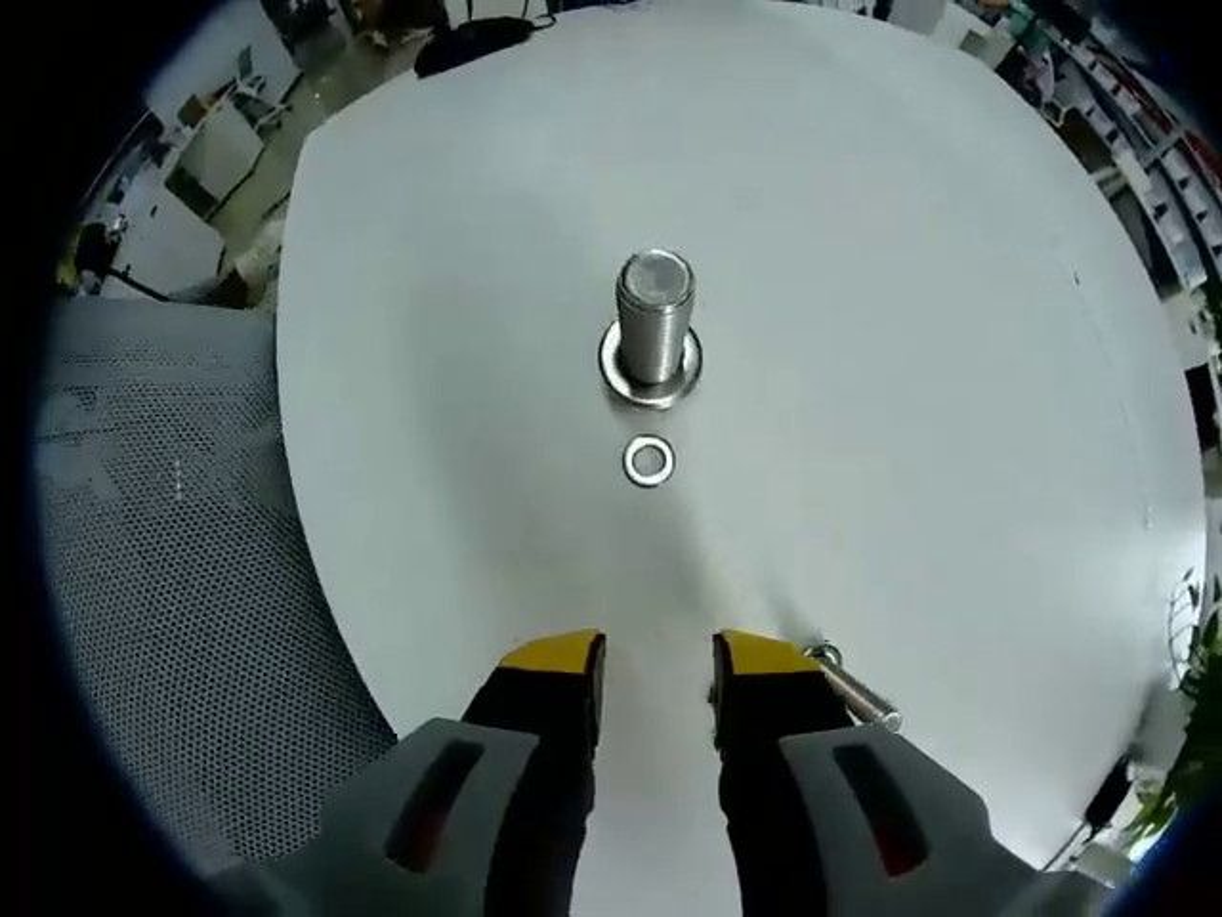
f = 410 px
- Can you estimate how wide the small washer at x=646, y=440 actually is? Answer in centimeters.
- 1.9 centimeters wide.
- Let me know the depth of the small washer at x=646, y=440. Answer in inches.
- Looks like 6.0 inches.
